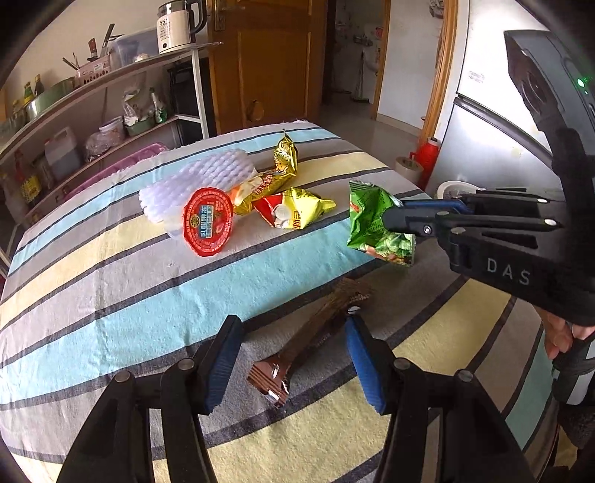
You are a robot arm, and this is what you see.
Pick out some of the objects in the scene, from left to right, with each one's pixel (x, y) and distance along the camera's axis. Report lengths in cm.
pink plastic basket: [148, 152], 72.4 cm
white foam fruit net: [224, 170], 18.5 cm
gold snack wrapper: [243, 196], 17.2 cm
brown candy wrapper: [270, 375], 10.1 cm
gold snack wrapper: [293, 208], 16.5 cm
red thermos bottle: [427, 155], 90.0 cm

